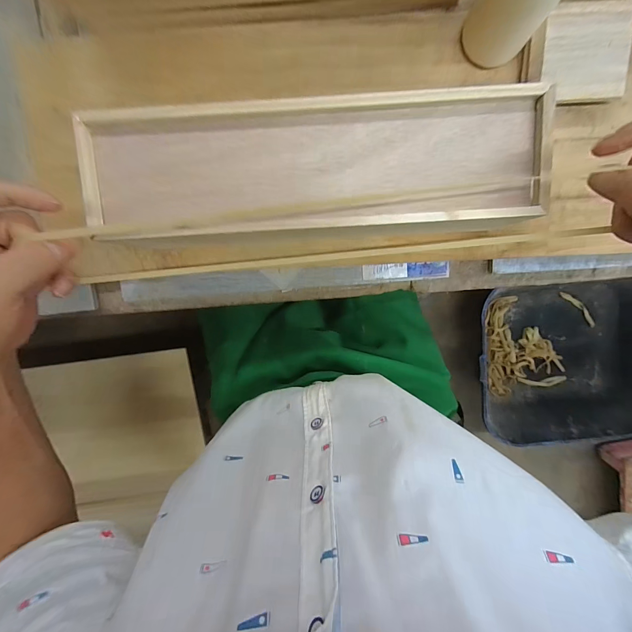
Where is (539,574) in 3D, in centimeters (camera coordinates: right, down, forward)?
(12.7, 14.7, 17.2)

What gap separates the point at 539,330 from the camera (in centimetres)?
104.0

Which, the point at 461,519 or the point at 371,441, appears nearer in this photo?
the point at 461,519

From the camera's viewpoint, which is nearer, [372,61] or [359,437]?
[359,437]

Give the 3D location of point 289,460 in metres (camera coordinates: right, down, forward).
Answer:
(-0.022, 0.119, 0.249)

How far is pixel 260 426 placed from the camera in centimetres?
30.3

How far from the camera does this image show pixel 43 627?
0.191 metres

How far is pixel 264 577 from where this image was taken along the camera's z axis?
6.77 inches

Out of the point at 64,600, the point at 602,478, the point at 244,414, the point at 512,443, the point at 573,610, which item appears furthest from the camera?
the point at 602,478

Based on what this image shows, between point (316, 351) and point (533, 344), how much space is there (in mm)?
970

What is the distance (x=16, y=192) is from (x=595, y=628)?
16.07 inches

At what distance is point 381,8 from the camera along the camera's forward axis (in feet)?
1.034

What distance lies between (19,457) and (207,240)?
25.5 cm

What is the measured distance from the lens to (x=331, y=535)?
0.178 metres

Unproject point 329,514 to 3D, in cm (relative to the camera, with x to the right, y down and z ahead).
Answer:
(0.9, 12.4, 19.0)

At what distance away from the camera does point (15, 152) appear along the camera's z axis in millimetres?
340

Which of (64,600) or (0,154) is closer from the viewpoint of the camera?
(64,600)

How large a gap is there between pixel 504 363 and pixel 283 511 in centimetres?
107.5

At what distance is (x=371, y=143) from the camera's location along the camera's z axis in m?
0.255

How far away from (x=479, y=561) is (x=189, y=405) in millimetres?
593

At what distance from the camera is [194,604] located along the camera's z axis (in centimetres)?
17.5

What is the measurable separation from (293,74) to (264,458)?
1.274ft

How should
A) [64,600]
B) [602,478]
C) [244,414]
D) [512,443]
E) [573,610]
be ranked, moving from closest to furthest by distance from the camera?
[573,610] → [64,600] → [244,414] → [512,443] → [602,478]
